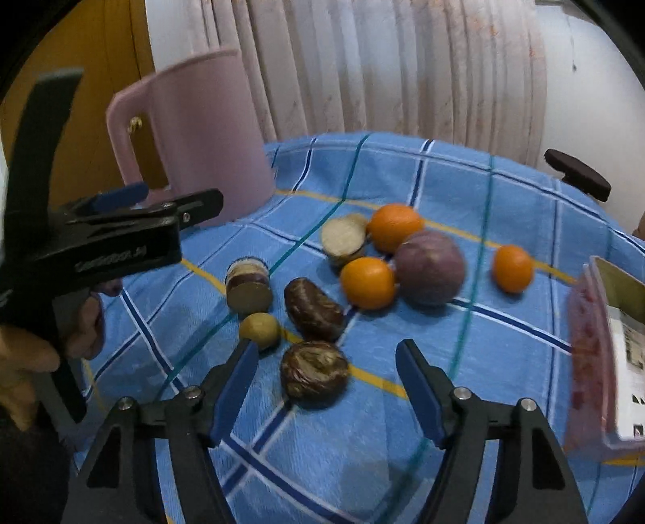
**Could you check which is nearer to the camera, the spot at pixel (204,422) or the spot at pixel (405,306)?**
spot at pixel (204,422)

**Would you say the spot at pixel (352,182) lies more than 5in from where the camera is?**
Yep

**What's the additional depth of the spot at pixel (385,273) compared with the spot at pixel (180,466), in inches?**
4.6

